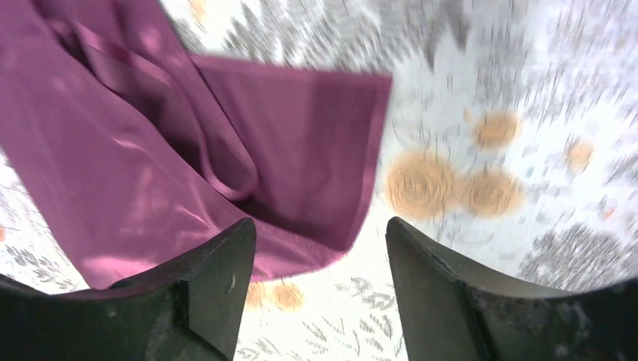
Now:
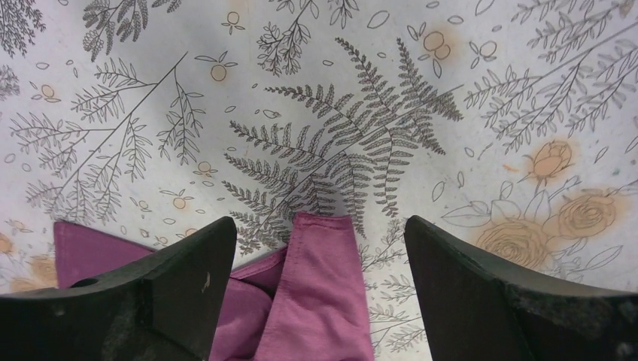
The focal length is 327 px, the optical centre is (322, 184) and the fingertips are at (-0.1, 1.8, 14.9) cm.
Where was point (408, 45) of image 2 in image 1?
out of view
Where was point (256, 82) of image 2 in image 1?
out of view
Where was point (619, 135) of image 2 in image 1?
[550, 145]
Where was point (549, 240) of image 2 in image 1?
[451, 199]
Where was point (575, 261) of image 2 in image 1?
[455, 228]
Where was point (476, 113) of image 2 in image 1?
[474, 57]
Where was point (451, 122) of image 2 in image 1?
[455, 48]
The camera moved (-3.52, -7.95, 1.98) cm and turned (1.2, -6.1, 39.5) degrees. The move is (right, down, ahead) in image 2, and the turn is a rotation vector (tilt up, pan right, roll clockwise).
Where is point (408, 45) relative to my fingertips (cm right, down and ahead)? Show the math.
In image 1: out of view, so can't triangulate
Depth by eye ≈ 14.8 cm
Right of the camera = (x − centre x) × depth / focal length = (408 − 322) × 14.8 / 327 = 3.9 cm
Down from the camera = (y − centre y) × depth / focal length = (45 − 184) × 14.8 / 327 = -6.3 cm
From the fingertips = (right, down, depth) − fingertips = (3.9, -6.3, 14.8) − (-0.1, 1.8, 14.9) = (4.0, -8.1, -0.1) cm
Between the fingers? no
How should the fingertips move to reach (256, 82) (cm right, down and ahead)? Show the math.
In image 1: out of view, so can't triangulate
Depth by eye ≈ 16.6 cm
Right of the camera = (x − centre x) × depth / focal length = (256 − 322) × 16.6 / 327 = -3.4 cm
Down from the camera = (y − centre y) × depth / focal length = (82 − 184) × 16.6 / 327 = -5.2 cm
From the fingertips = (right, down, depth) − fingertips = (-3.4, -5.2, 16.6) − (-0.1, 1.8, 14.9) = (-3.3, -7.0, 1.7) cm
Between the fingers? no
